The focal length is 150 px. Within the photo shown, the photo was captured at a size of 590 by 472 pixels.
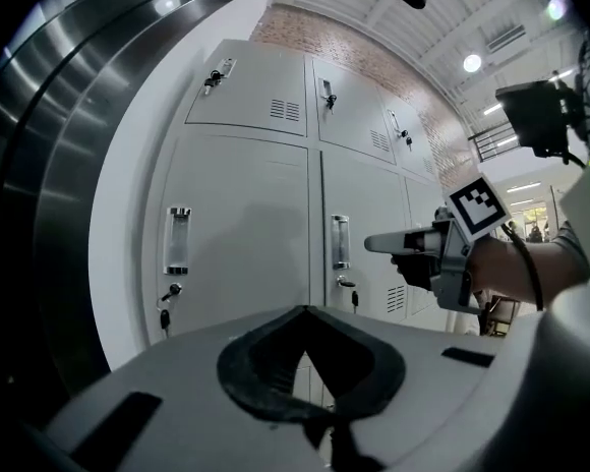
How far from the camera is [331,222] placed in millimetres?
294

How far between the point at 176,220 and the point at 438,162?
0.961 m

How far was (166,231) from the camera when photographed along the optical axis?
0.207 meters

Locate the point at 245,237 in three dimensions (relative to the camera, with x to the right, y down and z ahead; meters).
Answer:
(-0.081, 0.002, 0.245)

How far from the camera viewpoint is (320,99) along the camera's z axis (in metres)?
0.327

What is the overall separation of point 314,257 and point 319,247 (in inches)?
0.85

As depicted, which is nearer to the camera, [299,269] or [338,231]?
[299,269]

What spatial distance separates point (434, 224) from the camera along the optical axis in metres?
0.144

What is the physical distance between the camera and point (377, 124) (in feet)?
1.261

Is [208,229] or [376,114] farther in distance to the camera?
[376,114]

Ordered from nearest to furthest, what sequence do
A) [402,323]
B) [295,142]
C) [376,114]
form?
[295,142]
[402,323]
[376,114]

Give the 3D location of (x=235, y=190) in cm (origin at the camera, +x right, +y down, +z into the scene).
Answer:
(-10.1, -7.7, 24.7)

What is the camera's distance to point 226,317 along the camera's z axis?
0.221m

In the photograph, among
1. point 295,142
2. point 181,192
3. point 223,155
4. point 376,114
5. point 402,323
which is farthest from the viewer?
point 376,114

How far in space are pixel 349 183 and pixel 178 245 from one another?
1.143ft

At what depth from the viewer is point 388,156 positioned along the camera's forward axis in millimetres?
376

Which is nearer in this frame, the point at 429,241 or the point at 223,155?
the point at 429,241

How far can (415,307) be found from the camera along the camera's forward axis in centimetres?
35.2

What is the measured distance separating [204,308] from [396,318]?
433 millimetres

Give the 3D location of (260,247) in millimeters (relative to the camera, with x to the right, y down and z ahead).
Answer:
(-57, 19, 251)

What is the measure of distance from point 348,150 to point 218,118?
0.296 m

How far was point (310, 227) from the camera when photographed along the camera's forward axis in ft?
0.920

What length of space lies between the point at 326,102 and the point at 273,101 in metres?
0.150
